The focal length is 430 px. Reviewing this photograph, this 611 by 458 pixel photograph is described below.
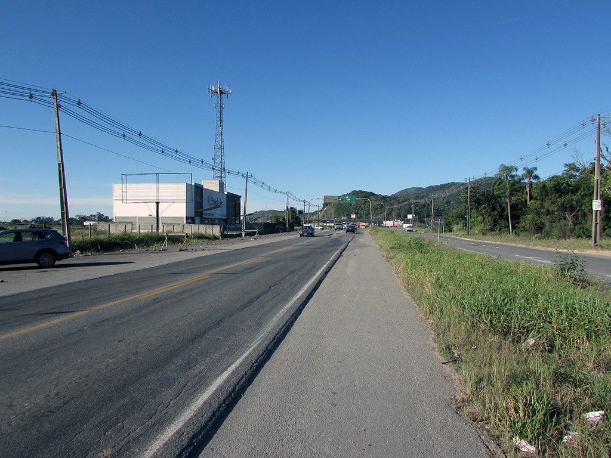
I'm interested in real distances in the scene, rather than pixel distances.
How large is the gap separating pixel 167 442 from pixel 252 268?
45.9 ft

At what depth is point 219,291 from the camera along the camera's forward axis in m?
11.4

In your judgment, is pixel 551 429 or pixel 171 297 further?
pixel 171 297

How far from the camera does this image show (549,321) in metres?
6.27

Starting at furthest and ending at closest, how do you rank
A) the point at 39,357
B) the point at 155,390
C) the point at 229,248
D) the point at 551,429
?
the point at 229,248, the point at 39,357, the point at 155,390, the point at 551,429

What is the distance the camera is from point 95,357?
579 centimetres

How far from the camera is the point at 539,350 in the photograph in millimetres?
5664

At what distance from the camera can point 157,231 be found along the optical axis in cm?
4325

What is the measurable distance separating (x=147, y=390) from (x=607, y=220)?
171ft

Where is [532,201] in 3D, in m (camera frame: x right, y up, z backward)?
(29.88, 3.57, -56.03)

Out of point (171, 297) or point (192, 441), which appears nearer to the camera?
point (192, 441)

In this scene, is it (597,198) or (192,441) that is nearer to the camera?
(192,441)

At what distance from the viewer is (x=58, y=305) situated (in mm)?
9453

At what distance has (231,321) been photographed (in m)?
8.05

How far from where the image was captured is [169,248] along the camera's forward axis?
32031mm

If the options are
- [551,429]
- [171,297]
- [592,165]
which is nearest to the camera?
[551,429]

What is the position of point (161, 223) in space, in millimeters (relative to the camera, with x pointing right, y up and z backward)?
(-22270, 880, -66062)

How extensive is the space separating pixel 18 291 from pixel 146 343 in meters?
7.33

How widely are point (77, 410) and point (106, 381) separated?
75 centimetres

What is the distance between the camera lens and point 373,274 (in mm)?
16406

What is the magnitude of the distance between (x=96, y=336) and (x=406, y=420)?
516 cm

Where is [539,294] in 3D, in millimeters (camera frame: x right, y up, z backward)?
(3916, -1092, -7117)

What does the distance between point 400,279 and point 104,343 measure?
33.0ft
